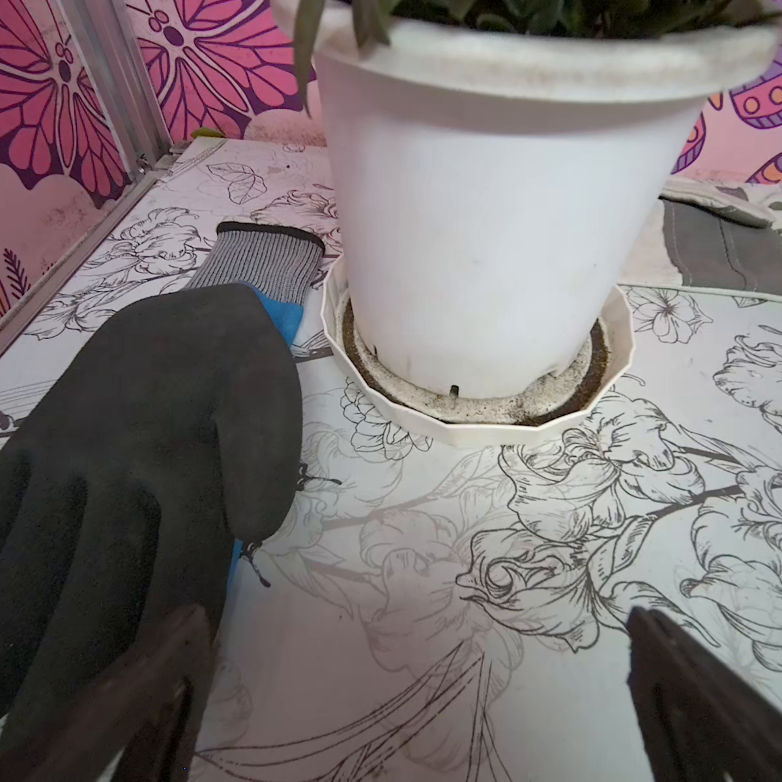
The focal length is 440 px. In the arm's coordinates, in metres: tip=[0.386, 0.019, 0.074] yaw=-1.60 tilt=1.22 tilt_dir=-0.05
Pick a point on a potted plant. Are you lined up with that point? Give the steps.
Potted plant: pixel (509, 115)
Spot straight below the gripper: (413, 694)
Gap right in the image ≈ 0.020 m
Gap up in the image ≈ 0.098 m
Image right, in the arm's axes = (cos(yaw), sin(yaw)) = (cos(-1.60), sin(-1.60)) = (-0.029, -1.000)
Image up, in the arm's axes = (-sin(yaw), cos(yaw)) = (1.000, -0.029)
Move = gap right × image right + gap up × image up = 0.020 × (-0.029, -1.000) + 0.098 × (1.000, -0.029) = (0.097, -0.023) m
New position = tip + move = (0.386, 0.019) + (0.097, -0.023) = (0.483, -0.004) m
Distance to move = √(0.097² + (-0.023)²) = 0.100 m
Lined up (within 0.02 m)? 0.100 ≥ 0.02, so no
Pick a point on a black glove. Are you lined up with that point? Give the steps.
Black glove: pixel (149, 465)
Spot straight below the gripper: (413, 694)
Gap right in the image ≈ -0.097 m
Gap up in the image ≈ 0.062 m
Image right, in the arm's axes = (cos(yaw), sin(yaw)) = (cos(-1.60), sin(-1.60)) = (-0.029, -1.000)
Image up, in the arm's axes = (-sin(yaw), cos(yaw)) = (1.000, -0.029)
Move = gap right × image right + gap up × image up = -0.097 × (-0.029, -1.000) + 0.062 × (1.000, -0.029) = (0.065, 0.095) m
New position = tip + move = (0.386, 0.019) + (0.065, 0.095) = (0.451, 0.114) m
Distance to move = √(0.065² + 0.095²) = 0.115 m
Lined up (within 0.02 m)? 0.115 ≥ 0.02, so no
